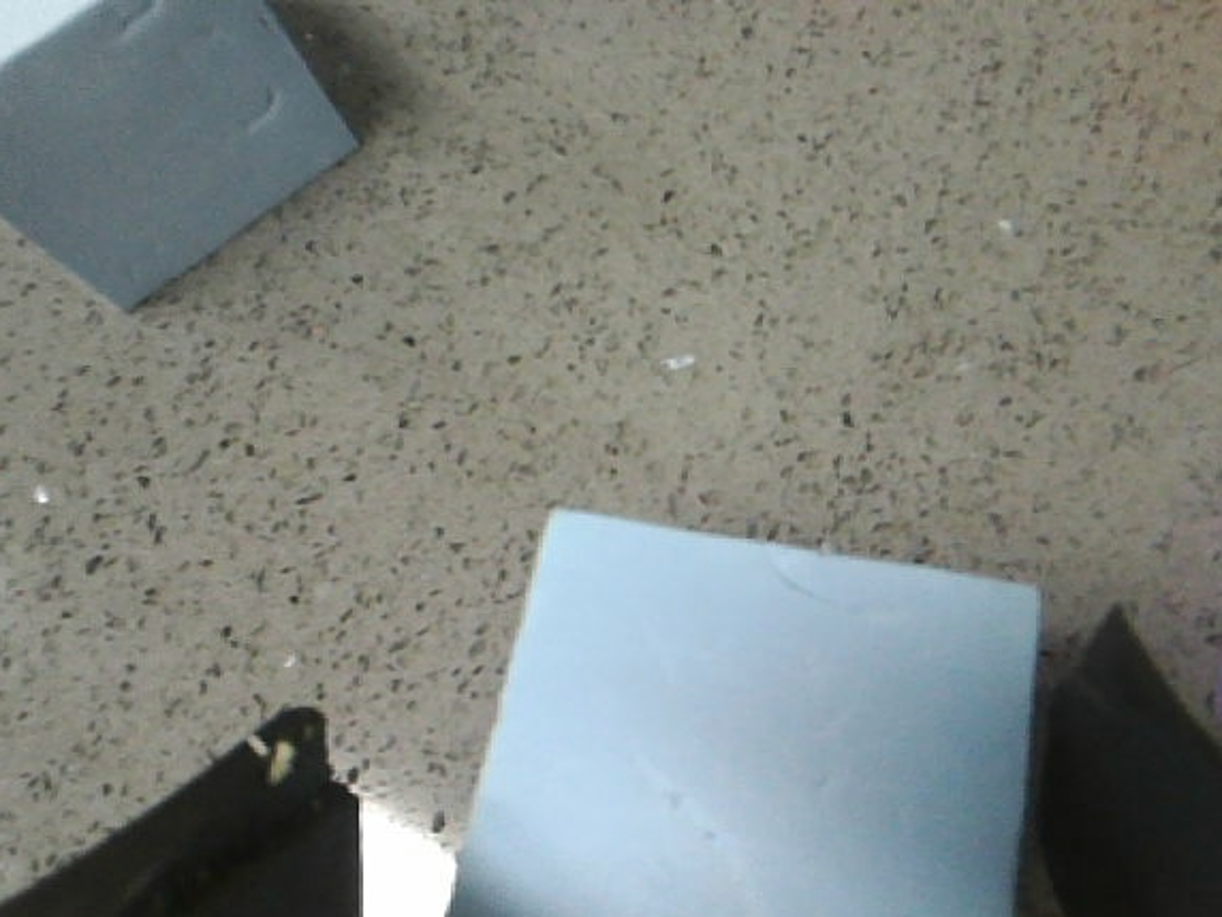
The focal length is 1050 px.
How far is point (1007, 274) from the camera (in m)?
0.200
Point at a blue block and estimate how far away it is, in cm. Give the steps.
Pixel: (750, 802)
Opposite edges: (487, 761), (1018, 846)
Span in the image = √((1018 - 487)² + (846 - 761)²) = 538 px
Real span ≈ 6.0 cm
Depth = focal length · real span / span in the image = 1050 · 6.0 / 538 = 11.7 cm
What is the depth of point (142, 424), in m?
0.213
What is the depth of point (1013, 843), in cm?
11.3
